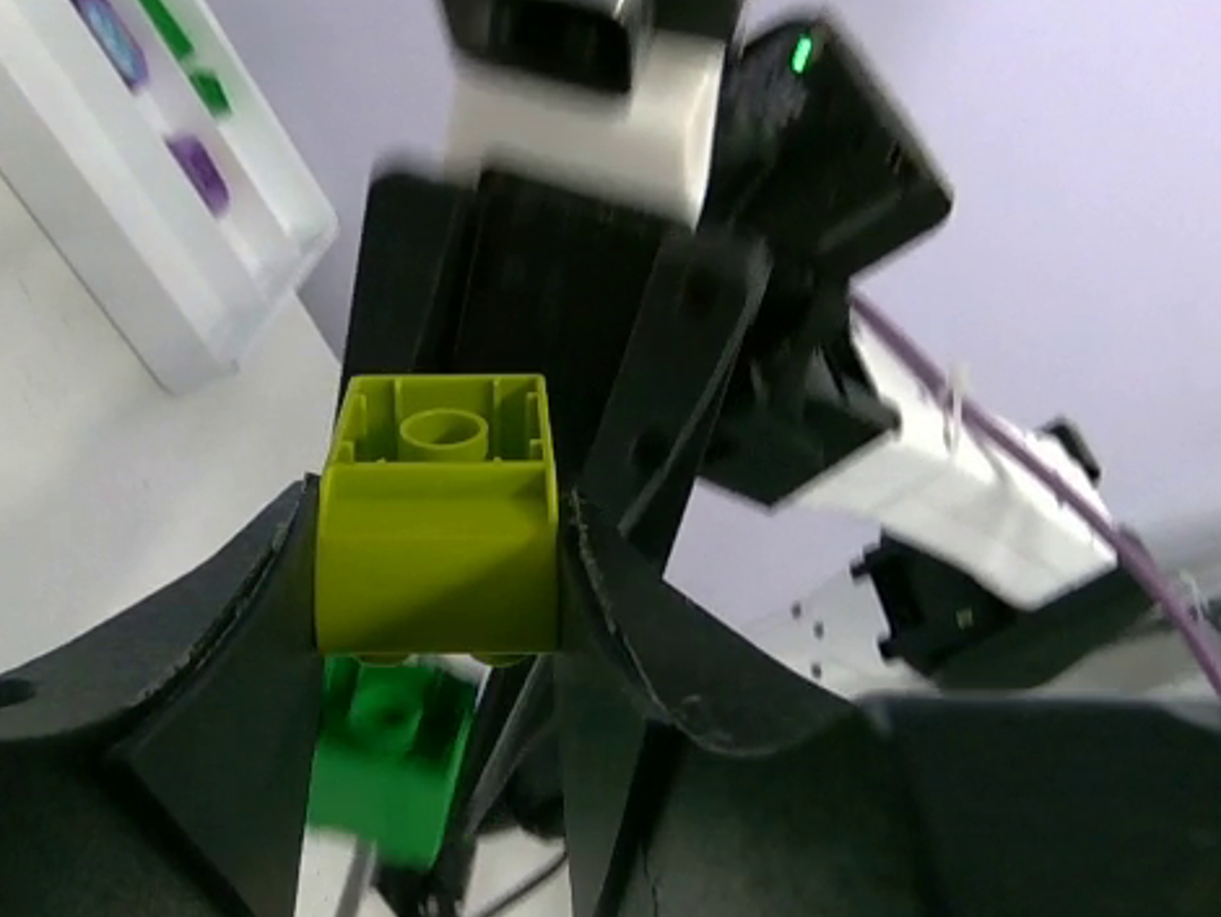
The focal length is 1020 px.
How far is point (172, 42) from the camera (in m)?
0.739
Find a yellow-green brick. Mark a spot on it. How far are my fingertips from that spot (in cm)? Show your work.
Where the fingertips would meet: pixel (441, 504), depth ≈ 14.9 cm
Yellow-green brick: pixel (440, 494), depth ≈ 13.4 cm
Forward = object depth - fingertip depth = 13.4 - 14.9 = -1.5 cm
Right of the fingertips ≈ 0.0 cm
Down from the fingertips ≈ -0.3 cm
Distance = √(forward² + right² + down²) = √((-1.5)² + 0.0² + (-0.3)²) = 1.5 cm
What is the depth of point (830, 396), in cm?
32.8
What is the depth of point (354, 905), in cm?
57.6
